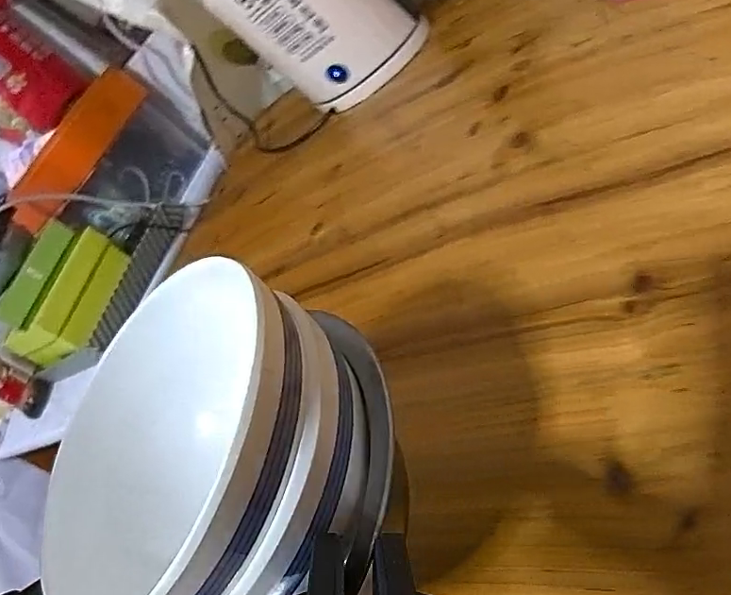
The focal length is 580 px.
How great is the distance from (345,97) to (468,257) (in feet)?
0.999

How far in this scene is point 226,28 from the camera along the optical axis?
71.3 centimetres

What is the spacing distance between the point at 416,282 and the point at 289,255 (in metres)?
0.157

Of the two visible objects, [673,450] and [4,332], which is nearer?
[673,450]

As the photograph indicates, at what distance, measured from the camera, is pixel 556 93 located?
327 millimetres

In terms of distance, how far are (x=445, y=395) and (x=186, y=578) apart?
0.167m

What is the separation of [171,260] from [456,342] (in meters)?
0.549

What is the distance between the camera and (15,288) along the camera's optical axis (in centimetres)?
64.9

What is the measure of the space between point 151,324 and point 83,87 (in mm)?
773

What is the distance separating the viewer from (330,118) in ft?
1.845

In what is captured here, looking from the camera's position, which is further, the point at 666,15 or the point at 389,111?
the point at 389,111

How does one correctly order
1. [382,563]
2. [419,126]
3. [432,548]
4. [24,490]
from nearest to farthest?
[382,563] → [432,548] → [419,126] → [24,490]

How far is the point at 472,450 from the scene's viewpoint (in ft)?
0.730

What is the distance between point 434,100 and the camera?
0.430 m

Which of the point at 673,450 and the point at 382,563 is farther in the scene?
the point at 673,450

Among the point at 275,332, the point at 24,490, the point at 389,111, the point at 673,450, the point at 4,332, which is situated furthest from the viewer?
the point at 24,490

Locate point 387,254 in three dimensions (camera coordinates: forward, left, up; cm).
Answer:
(34.7, -1.3, 2.6)

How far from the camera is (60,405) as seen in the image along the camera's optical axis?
2.407 ft

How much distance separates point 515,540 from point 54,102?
32.56 inches

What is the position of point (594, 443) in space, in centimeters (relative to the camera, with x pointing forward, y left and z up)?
(18.7, -8.1, -4.8)

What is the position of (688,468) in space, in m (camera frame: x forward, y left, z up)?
(0.157, -0.103, -0.050)

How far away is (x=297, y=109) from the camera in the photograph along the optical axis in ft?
2.203

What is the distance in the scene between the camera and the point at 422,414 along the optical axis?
253mm
